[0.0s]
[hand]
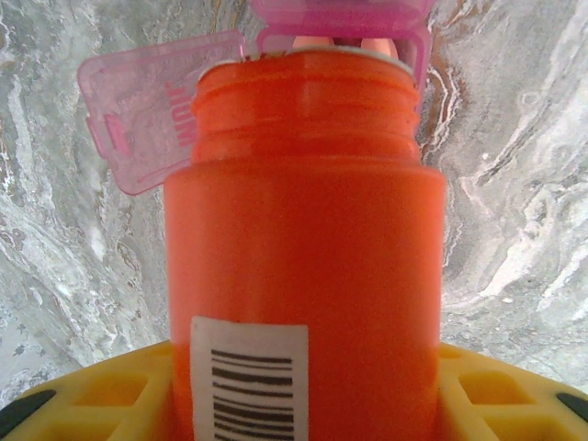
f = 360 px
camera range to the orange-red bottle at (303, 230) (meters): 0.05
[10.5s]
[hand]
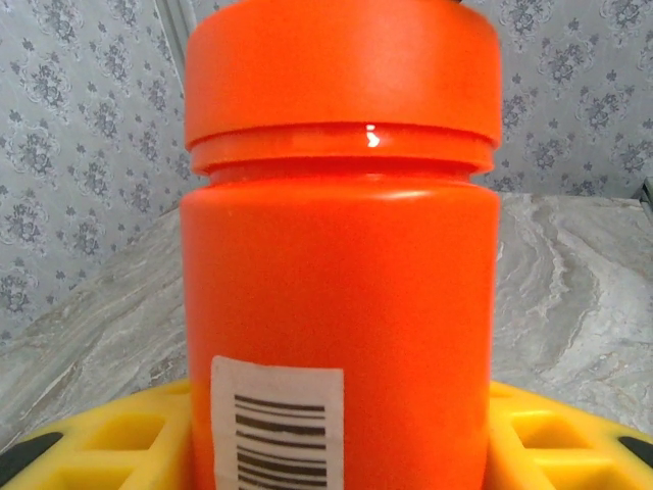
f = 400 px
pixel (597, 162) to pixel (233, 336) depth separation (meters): 0.54
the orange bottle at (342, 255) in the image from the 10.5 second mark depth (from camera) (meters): 0.05
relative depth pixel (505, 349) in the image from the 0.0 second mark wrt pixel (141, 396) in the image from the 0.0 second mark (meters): 0.07
